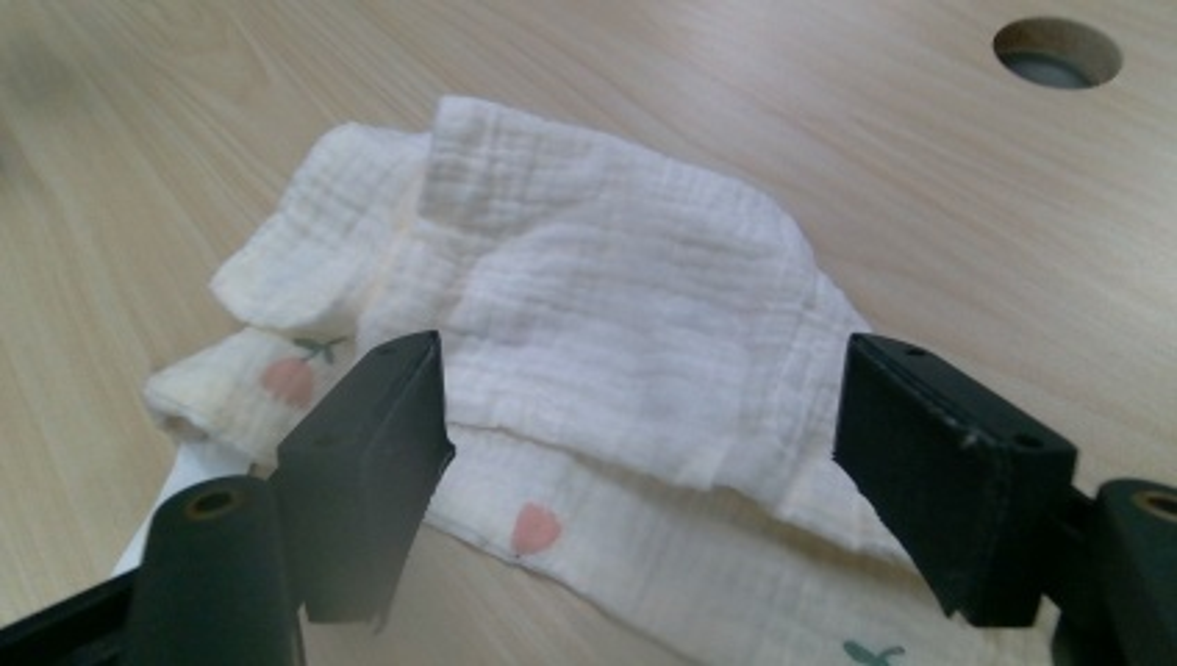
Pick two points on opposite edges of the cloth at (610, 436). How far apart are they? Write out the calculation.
Actual size ≈ 13.6 cm
Endpoints: (549, 576), (723, 179)
Size in pixels = √((723 - 549)² + (576 - 179)²) = 433 px
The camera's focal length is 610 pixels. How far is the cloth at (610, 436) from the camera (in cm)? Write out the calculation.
Depth = focal length × actual size / size in pixels = 610 × 13.6 / 433 = 19.2 cm
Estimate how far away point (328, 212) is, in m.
0.214
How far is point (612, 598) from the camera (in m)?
0.167
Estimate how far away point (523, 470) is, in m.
0.188
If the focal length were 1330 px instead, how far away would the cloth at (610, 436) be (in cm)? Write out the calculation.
Depth = focal length × actual size / size in pixels = 1330 × 13.6 / 433 = 41.8 cm
